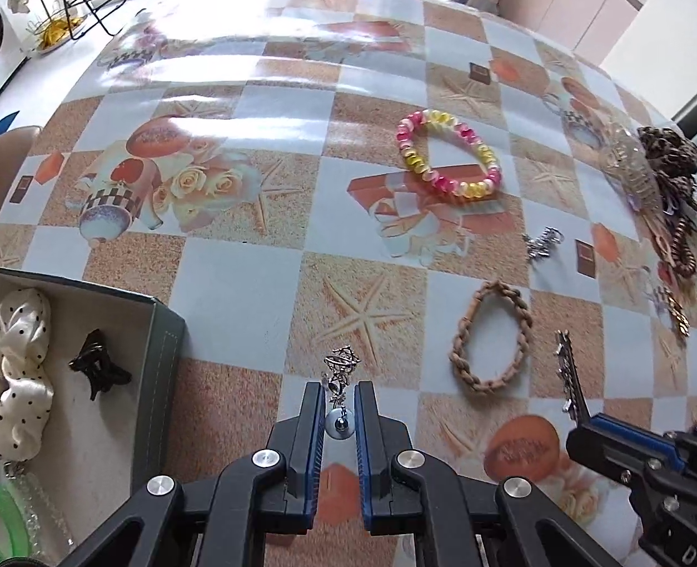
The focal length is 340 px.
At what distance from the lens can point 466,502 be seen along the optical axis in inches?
2.46

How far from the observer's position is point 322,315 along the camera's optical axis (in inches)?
6.59

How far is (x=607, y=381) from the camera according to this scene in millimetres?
171

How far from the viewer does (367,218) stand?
187 millimetres

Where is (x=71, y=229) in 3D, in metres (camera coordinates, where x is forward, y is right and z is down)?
(0.168, -0.179, -0.039)

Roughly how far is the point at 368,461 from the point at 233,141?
19.6cm

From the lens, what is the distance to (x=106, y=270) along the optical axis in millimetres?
163

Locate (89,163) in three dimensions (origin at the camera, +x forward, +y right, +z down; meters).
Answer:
(0.184, -0.185, -0.090)

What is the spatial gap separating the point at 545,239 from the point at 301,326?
0.524 ft

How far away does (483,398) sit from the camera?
161 millimetres

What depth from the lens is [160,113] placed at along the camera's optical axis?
0.661 feet

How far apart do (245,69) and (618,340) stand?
0.337 metres

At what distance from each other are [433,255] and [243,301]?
4.07 inches

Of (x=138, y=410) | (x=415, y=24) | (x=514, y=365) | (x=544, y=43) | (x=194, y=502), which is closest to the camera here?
(x=194, y=502)

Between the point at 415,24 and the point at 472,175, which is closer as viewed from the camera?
the point at 472,175

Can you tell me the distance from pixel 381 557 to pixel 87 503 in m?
0.160

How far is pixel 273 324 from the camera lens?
163 mm

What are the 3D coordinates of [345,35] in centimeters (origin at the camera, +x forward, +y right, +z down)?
(24.1, -0.1, -21.6)

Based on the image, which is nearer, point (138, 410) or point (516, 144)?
point (138, 410)

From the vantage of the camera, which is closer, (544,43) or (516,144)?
(516,144)

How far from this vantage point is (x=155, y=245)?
0.170m

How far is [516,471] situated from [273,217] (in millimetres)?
193

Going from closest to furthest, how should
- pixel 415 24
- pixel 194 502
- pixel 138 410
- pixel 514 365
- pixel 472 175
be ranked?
pixel 194 502, pixel 138 410, pixel 514 365, pixel 472 175, pixel 415 24
